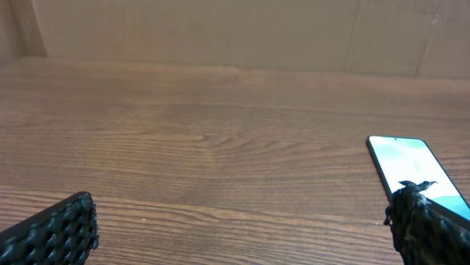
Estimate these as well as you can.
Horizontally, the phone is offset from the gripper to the right.
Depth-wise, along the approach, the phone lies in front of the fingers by 217 mm.
